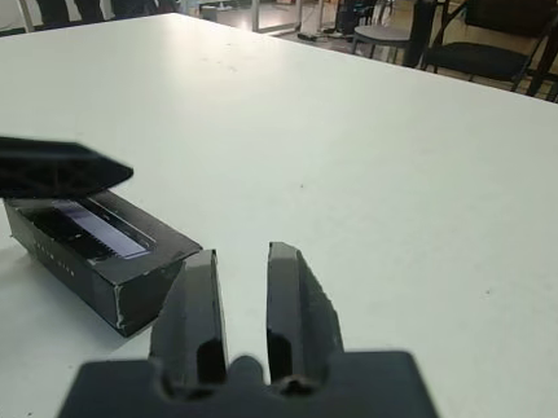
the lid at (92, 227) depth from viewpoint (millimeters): 208
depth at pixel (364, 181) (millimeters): 335
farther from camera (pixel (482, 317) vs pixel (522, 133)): pixel (522, 133)
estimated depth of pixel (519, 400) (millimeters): 170
